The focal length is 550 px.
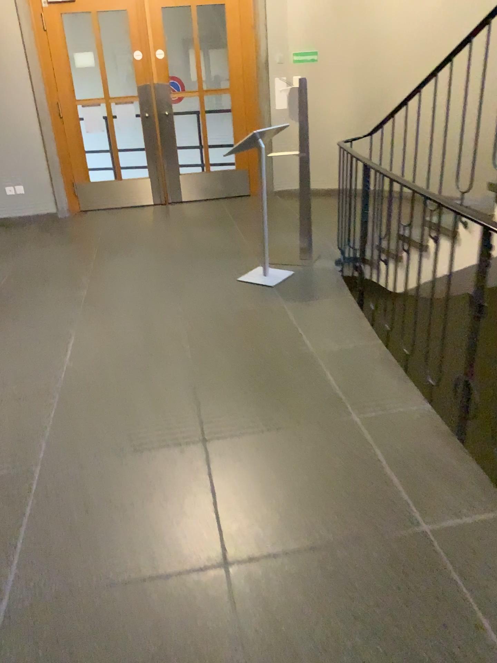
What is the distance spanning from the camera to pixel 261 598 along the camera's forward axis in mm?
1667

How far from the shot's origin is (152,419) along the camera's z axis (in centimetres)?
257

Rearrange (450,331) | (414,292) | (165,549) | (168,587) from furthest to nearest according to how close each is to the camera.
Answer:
(414,292) → (450,331) → (165,549) → (168,587)

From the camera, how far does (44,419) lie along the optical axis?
2.63 meters

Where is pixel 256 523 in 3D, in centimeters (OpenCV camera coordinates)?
(3, 70, 195)

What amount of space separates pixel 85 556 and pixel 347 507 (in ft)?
3.01

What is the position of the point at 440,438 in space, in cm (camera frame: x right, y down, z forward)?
(81, 47, 232)

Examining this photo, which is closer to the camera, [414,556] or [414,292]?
[414,556]

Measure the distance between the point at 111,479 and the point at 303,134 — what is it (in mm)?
2901

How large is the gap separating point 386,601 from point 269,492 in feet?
1.93

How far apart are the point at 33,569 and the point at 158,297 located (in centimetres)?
234

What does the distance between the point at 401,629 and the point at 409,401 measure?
1.18 metres

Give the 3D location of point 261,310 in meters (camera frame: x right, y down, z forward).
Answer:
(0.09, -0.09, 3.62)

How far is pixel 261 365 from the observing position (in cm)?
297

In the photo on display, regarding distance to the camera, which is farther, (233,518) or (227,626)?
(233,518)

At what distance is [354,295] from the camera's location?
370 centimetres

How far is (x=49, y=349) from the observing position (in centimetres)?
330

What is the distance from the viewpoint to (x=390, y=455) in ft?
7.32

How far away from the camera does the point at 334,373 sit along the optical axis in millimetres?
2852

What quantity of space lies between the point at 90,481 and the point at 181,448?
390 millimetres

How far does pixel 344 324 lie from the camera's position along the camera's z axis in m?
3.37

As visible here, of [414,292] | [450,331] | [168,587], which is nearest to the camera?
[168,587]
